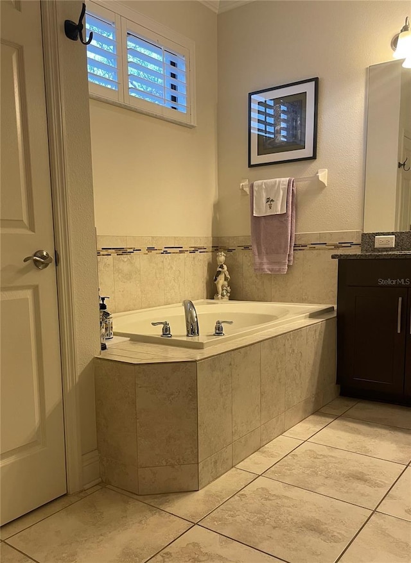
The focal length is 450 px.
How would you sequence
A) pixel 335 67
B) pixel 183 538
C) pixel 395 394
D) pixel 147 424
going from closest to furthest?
pixel 183 538
pixel 147 424
pixel 395 394
pixel 335 67

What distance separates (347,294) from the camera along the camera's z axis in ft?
8.77

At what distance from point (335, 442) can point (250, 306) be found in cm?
124

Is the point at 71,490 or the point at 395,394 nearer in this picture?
the point at 71,490

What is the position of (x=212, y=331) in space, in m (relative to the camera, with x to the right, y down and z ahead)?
(0.05, 0.34, 3.03)

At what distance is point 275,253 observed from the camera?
3.30m

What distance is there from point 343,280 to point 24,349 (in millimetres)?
1847

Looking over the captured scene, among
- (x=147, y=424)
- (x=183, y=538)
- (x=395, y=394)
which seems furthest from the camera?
(x=395, y=394)

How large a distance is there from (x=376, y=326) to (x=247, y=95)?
6.66ft

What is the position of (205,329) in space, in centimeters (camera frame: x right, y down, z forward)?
(0, 32, 303)

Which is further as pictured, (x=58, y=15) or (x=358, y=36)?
(x=358, y=36)

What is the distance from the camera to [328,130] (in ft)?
10.2

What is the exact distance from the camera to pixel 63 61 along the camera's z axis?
1.63 metres

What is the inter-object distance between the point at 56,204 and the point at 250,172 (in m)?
2.14

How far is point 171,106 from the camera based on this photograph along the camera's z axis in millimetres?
3129

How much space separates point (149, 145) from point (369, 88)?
1.49 metres

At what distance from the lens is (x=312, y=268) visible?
3.22 meters

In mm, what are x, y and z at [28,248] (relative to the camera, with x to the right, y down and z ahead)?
(-620, -116, 1571)

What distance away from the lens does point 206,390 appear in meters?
1.73

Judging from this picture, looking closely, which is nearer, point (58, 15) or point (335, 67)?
point (58, 15)

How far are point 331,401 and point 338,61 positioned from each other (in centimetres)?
225

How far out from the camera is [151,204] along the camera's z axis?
9.98ft

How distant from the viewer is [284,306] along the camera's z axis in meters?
3.07
